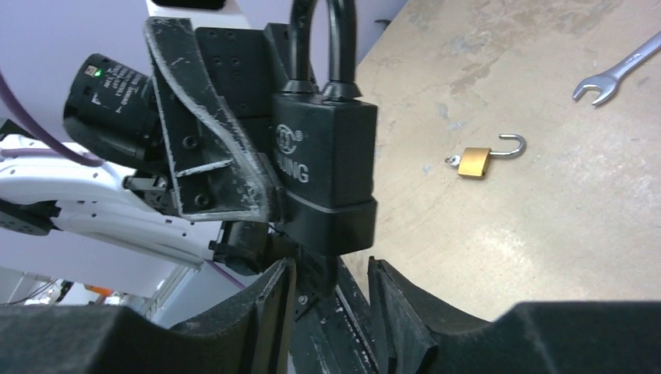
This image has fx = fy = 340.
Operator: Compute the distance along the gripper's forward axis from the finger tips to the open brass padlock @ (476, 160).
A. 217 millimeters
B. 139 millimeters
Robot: A
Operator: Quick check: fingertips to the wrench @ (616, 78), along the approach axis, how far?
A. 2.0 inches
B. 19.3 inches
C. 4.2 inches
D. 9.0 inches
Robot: D
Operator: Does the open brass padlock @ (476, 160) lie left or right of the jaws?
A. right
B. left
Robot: A
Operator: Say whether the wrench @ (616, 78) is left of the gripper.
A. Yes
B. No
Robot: B
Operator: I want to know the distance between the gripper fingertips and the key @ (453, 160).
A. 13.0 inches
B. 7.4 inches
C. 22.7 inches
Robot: A
